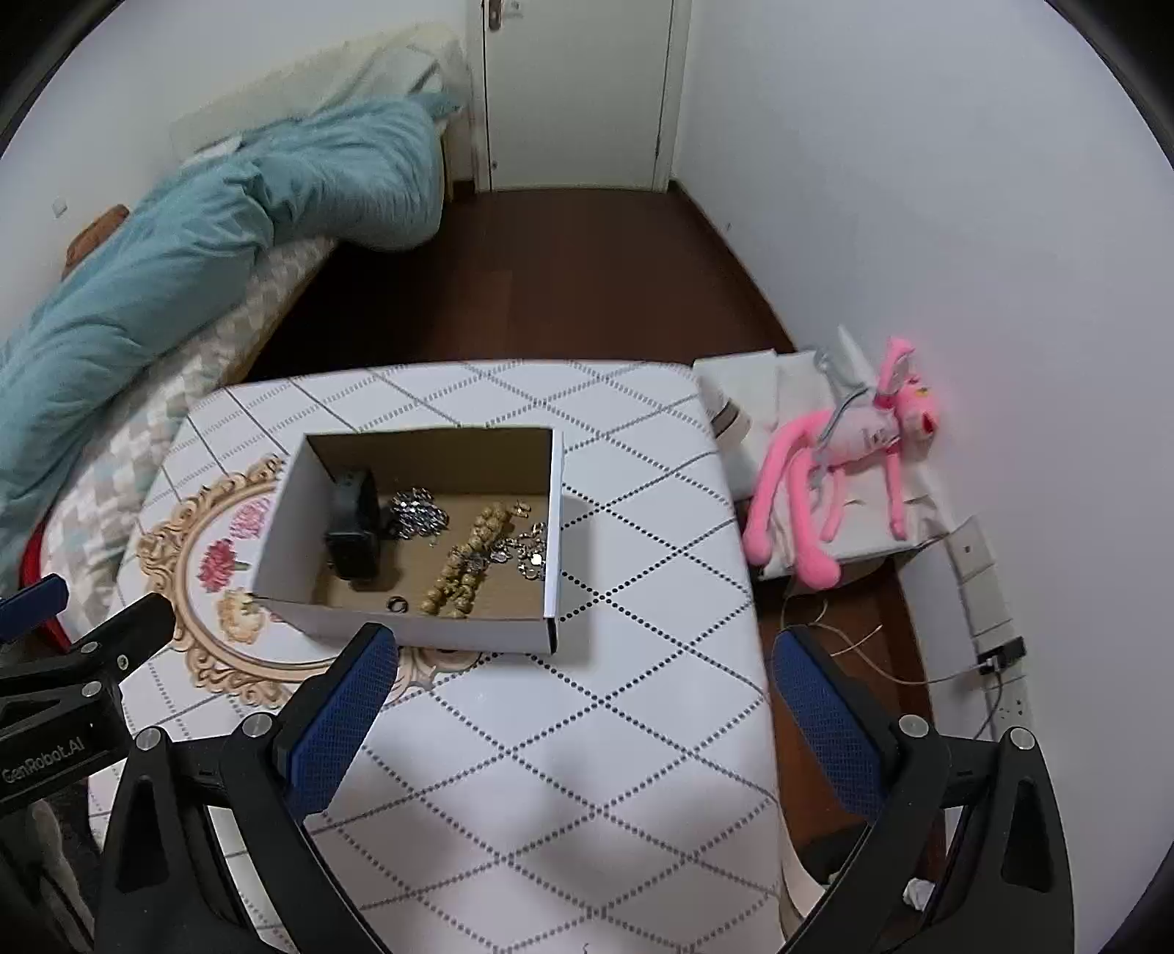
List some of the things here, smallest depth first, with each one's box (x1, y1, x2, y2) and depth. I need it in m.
black watch: [325, 470, 380, 580], 0.250 m
wooden bead bracelet: [419, 503, 511, 618], 0.278 m
white cardboard box: [248, 427, 564, 655], 0.300 m
silver chain: [489, 521, 546, 580], 0.302 m
silver chain: [386, 487, 449, 540], 0.307 m
pink panther plush toy: [743, 338, 938, 590], 0.567 m

